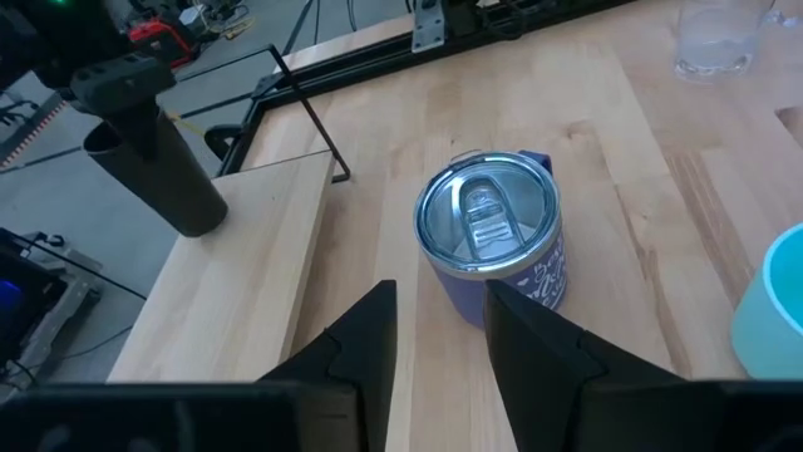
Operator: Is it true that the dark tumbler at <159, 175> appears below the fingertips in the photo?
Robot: No.
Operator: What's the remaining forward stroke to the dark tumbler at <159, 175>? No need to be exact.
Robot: Around 27 cm.
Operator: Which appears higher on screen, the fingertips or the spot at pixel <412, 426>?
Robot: The fingertips.
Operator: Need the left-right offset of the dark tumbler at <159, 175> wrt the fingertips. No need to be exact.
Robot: Left by 24 cm.
